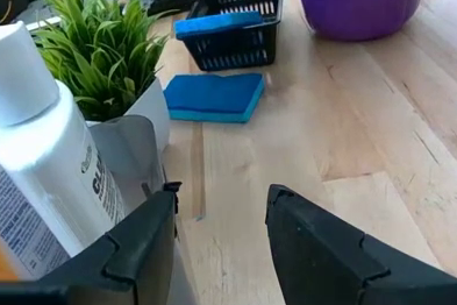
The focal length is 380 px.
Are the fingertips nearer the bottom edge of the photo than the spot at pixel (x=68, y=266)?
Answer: Nope
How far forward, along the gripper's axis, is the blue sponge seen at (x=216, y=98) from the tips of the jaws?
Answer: 26 centimeters
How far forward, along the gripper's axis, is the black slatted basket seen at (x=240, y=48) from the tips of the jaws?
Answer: 31 centimeters
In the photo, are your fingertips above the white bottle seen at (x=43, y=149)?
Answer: Nope
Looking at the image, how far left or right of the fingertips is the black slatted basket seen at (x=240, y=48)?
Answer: Right by 4 centimeters
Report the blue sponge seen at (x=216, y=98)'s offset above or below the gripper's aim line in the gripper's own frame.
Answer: Down by 4 centimeters
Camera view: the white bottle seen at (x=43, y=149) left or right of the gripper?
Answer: Left
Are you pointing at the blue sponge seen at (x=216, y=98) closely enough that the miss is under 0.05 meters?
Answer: Yep
